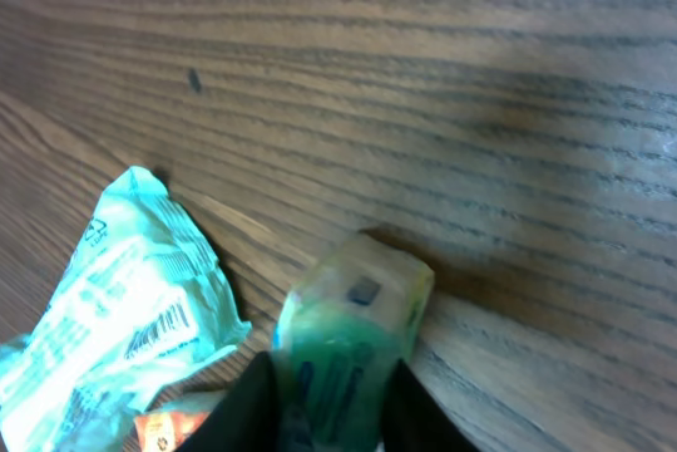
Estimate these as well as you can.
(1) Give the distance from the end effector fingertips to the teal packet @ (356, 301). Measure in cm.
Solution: 2.1
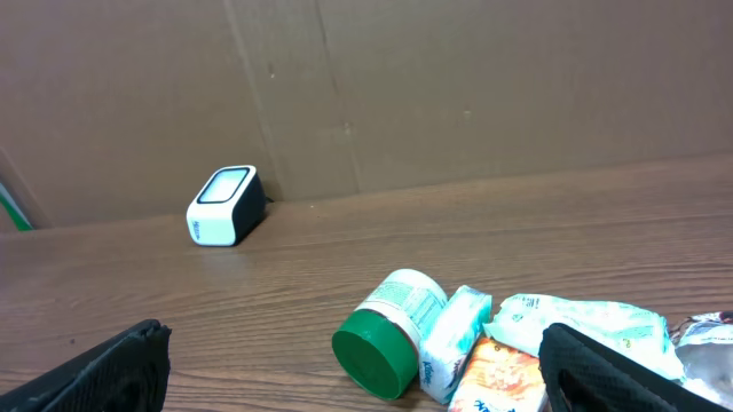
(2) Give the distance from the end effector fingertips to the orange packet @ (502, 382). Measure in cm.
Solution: 20.0
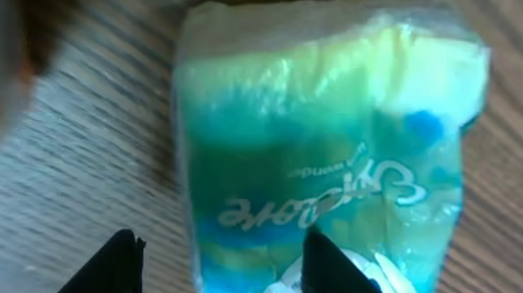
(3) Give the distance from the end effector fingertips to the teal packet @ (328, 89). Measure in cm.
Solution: 4.3
